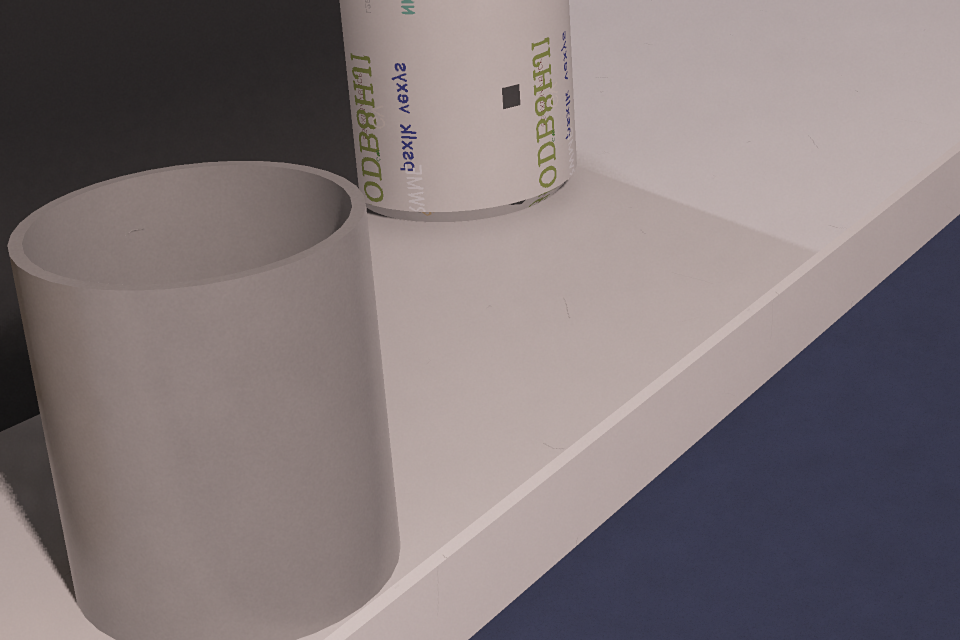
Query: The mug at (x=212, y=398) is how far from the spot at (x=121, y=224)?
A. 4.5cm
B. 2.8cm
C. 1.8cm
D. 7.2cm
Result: D. 7.2cm
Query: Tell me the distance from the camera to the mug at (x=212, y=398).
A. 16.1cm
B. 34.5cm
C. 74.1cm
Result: B. 34.5cm
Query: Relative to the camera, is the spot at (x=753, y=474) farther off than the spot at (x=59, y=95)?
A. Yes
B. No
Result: A. Yes
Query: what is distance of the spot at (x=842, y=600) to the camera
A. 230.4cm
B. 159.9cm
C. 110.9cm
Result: B. 159.9cm
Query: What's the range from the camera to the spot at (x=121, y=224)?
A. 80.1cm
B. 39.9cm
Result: B. 39.9cm
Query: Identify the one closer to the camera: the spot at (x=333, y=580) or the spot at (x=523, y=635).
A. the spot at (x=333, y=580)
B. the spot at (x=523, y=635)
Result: A. the spot at (x=333, y=580)
